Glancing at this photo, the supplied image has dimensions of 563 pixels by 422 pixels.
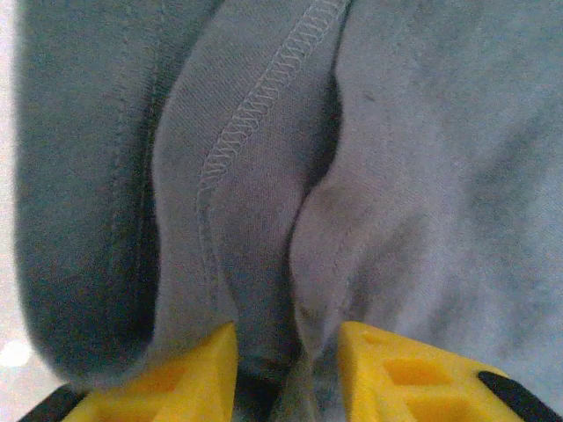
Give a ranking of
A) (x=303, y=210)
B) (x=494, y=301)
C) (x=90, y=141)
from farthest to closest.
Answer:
(x=494, y=301)
(x=303, y=210)
(x=90, y=141)

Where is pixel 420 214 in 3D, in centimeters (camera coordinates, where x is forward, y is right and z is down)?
(10.3, 4.1, 0.1)

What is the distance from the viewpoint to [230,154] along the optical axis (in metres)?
0.08

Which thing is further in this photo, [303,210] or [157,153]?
[303,210]

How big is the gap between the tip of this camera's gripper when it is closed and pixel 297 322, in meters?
0.007

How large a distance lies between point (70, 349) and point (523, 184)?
125mm

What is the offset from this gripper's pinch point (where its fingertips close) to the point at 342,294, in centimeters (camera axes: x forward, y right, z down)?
(1.1, 1.7, -0.9)

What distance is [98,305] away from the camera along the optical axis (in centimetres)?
6.9

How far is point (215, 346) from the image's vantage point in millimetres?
76

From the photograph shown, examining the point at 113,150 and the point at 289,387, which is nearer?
the point at 113,150

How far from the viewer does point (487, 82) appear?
0.10 meters

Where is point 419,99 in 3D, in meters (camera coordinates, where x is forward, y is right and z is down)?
(0.095, 0.038, -0.031)

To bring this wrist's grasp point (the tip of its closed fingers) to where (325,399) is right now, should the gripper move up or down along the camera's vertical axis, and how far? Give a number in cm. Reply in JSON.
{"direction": "down", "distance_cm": 2.3}

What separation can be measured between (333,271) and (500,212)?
0.187 feet

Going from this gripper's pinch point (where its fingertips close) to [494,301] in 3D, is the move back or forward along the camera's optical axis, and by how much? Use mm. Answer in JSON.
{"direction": "forward", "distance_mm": 22}

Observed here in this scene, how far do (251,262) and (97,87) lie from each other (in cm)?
5.3

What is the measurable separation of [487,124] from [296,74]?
6.2 centimetres

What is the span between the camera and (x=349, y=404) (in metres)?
0.08

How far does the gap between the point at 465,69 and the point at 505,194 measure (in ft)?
0.13

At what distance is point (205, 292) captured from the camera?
0.261ft

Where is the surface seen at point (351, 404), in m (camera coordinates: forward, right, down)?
(0.077, 0.015, 0.043)

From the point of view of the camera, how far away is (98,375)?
2.48 inches

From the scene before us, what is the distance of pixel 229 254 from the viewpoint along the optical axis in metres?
0.09

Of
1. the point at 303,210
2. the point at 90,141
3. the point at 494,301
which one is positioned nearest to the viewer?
the point at 90,141

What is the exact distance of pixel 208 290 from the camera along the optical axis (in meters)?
0.08

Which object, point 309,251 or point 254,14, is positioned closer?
point 254,14
